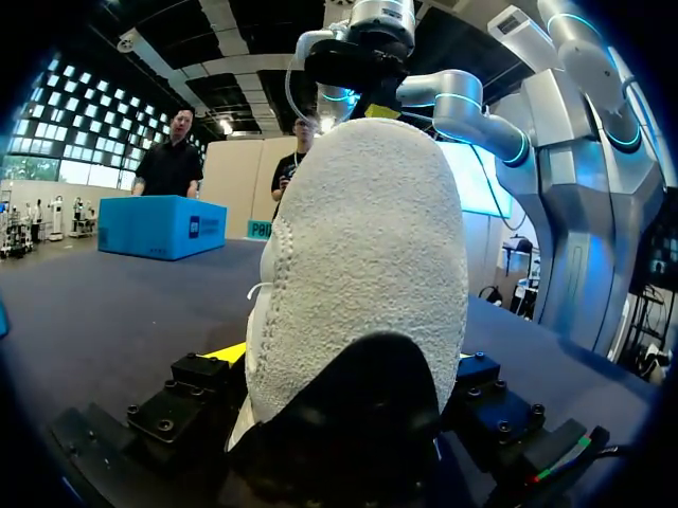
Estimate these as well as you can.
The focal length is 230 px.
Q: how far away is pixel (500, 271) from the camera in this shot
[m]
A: 2.39
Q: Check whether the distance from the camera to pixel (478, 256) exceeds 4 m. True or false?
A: False
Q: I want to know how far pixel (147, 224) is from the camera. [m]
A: 0.36
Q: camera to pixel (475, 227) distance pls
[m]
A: 2.34
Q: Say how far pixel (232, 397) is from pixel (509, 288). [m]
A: 3.12
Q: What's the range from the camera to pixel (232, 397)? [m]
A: 0.07
